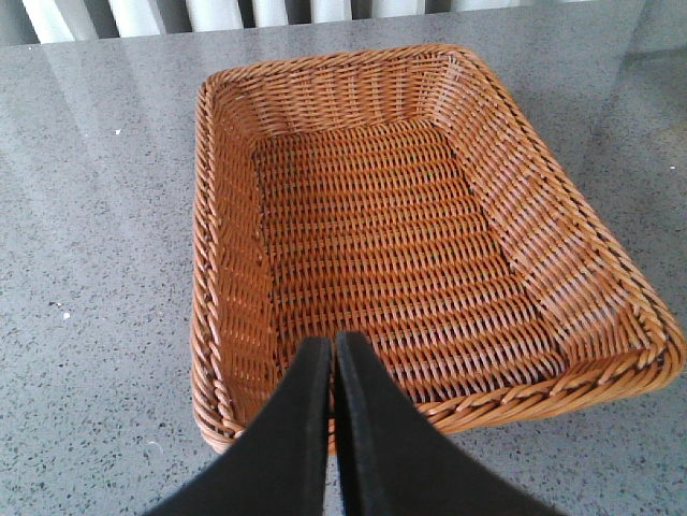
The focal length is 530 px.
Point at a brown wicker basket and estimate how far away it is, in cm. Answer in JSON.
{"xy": [380, 196], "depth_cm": 41.5}
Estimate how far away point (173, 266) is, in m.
0.384
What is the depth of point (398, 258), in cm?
36.9
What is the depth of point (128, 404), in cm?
31.2
